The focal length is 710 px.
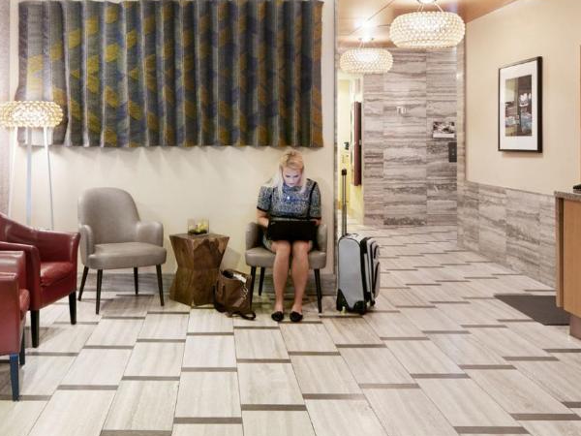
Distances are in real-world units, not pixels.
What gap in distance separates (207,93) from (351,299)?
7.55 ft

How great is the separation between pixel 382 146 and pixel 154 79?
6.27 meters

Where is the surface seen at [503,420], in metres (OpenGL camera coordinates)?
(1.02, -0.98, -3.43)

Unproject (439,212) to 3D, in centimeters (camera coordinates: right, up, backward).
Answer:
(255, 9, -1219)

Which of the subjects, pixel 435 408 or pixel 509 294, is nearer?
pixel 435 408

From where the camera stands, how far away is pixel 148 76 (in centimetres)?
640

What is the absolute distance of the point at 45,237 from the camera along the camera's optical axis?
535 centimetres

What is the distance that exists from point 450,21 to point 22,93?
4108 millimetres

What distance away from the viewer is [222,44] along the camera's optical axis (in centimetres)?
641

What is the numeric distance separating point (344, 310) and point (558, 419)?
257 centimetres

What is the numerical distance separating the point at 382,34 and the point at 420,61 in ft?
6.47

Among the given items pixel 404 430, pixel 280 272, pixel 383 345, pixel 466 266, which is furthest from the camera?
pixel 466 266

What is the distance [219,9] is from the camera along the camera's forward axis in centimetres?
638

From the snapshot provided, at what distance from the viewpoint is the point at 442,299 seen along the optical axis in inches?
249

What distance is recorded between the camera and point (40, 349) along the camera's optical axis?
4687mm

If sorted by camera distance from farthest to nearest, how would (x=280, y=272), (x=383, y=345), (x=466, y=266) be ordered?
(x=466, y=266)
(x=280, y=272)
(x=383, y=345)

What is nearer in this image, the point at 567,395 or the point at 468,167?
the point at 567,395

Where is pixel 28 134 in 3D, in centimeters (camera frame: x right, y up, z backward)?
(-228, 73, -615)

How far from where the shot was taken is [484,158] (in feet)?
28.7

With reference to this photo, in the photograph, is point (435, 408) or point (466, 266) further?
point (466, 266)

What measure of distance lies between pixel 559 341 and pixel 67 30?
486cm

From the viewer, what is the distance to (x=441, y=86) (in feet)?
39.6

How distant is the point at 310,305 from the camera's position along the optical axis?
241 inches
